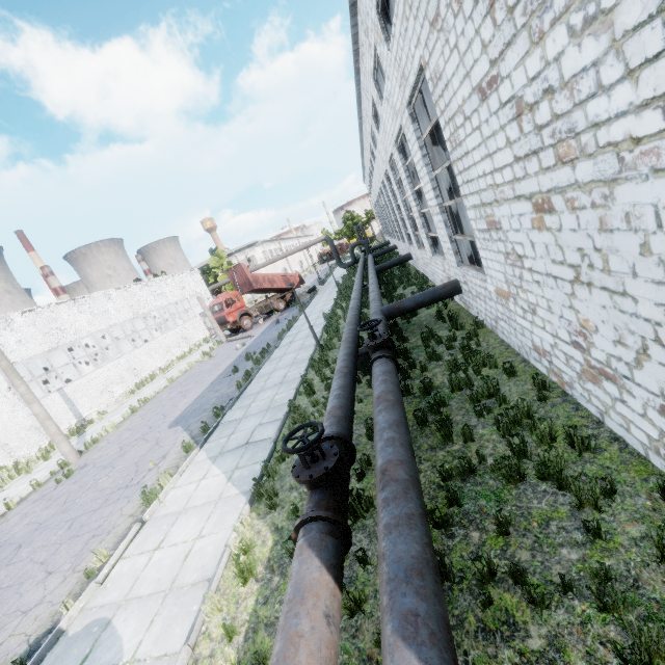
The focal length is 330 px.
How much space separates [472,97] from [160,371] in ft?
95.0

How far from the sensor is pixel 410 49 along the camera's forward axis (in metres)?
7.59

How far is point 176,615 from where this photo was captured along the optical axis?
16.9 feet

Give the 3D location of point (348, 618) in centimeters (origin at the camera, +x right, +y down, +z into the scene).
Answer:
(20, 347, 403)

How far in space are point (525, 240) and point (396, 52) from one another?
692cm

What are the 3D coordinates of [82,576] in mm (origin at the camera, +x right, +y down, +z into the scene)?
(-5284, 5153, 7031)

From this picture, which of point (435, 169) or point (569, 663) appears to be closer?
point (569, 663)

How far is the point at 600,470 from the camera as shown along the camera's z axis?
454cm

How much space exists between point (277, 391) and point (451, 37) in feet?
35.5

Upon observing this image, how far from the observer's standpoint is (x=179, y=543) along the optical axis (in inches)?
264

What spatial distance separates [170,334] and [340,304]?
1961 centimetres

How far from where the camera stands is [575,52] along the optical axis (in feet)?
10.1

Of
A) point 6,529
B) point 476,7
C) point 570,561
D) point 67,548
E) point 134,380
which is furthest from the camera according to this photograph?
point 134,380

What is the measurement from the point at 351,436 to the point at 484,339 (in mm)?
5685

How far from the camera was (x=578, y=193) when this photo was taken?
3.79m

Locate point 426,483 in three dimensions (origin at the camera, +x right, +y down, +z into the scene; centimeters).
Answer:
(157, 252, 555)

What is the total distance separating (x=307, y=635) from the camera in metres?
2.88

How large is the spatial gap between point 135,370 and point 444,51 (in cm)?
2868

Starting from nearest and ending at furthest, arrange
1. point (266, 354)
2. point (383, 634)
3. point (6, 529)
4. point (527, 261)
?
point (383, 634)
point (527, 261)
point (6, 529)
point (266, 354)

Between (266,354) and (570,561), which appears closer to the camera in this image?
(570,561)

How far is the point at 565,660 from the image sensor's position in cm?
301

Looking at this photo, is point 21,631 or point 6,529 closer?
point 21,631

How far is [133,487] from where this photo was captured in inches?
393
